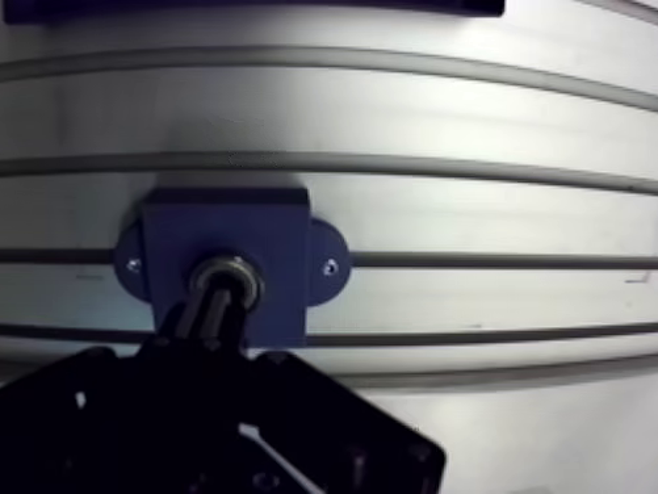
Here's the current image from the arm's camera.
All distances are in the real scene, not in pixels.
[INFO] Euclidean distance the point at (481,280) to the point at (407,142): 3.5 in.
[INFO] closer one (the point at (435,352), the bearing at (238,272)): The bearing at (238,272).
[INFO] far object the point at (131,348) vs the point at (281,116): The point at (131,348).
